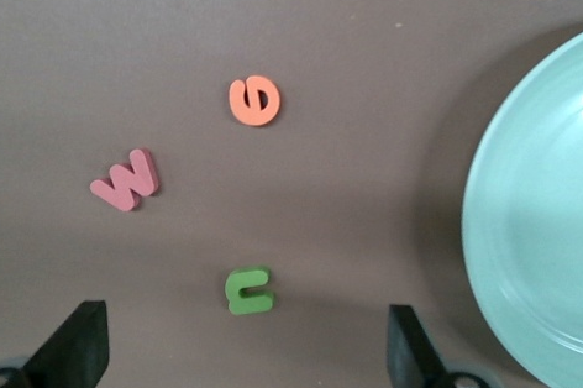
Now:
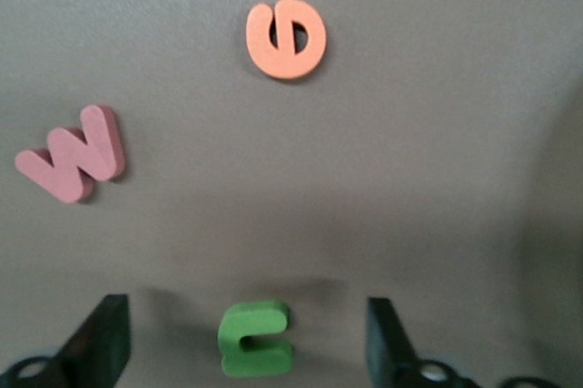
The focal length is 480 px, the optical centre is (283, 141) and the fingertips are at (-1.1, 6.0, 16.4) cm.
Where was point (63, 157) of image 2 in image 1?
[120, 183]
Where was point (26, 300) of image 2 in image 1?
[101, 275]
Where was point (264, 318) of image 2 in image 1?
[253, 276]
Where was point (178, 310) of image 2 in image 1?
[199, 274]
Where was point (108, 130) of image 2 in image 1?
[147, 164]
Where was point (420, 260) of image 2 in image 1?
[351, 230]
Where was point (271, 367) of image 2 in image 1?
[260, 306]
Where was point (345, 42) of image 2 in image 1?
[292, 99]
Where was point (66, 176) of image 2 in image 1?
[122, 194]
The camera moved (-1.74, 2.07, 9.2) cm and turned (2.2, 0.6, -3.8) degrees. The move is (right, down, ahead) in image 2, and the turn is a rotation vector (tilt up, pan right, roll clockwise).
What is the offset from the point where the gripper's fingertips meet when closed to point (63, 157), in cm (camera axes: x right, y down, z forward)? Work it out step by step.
In image 1: (120, 183)
Lens distortion: small
Corrected for the turn = (120, 183) rotated by (-2.2, -0.6, 3.8) degrees = (111, 191)
Disparity in x = 111 - 63 = 48 px
Pixels from centre = 111 - 283 = -172 px
Depth = (focal length * move right - pixels from centre * move ahead) / disparity = (480 * (-1.74) - (-172) * 9.2) / 48 = (-835.2 - (-1582.4)) / 48 = 747.2 / 48 = 15.6 cm
Right of the camera = (x - centre x) * depth / focal length = (63 - 283) * 15.6 / 480 = -7.2 cm
Down from the camera = (y - centre y) * depth / focal length = (157 - 141) * 15.6 / 480 = 0.5 cm
From the fingertips = (right, down, depth) - fingertips = (-7.2, 0.5, 15.6) - (-1.1, 6.0, 16.4) = (-6.1, -5.5, -0.8) cm
Between the fingers? no
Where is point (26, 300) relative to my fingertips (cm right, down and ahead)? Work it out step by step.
In image 1: (101, 275)
Lens distortion: small
Corrected for the turn = (101, 275) rotated by (-2.2, -0.6, 3.8) degrees = (84, 283)
Disparity in x = 84 - 26 = 58 px
Pixels from centre = 84 - 283 = -199 px
Depth = (focal length * move right - pixels from centre * move ahead) / disparity = (480 * (-1.74) - (-199) * 9.2) / 58 = (-835.2 - (-1830.8)) / 58 = 995.6 / 58 = 17.2 cm
Right of the camera = (x - centre x) * depth / focal length = (26 - 283) * 17.2 / 480 = -9.2 cm
Down from the camera = (y - centre y) * depth / focal length = (300 - 141) * 17.2 / 480 = 5.7 cm
From the fingertips = (right, down, depth) - fingertips = (-9.2, 5.7, 17.2) - (-1.1, 6.0, 16.4) = (-8.1, -0.3, 0.8) cm
Between the fingers? no
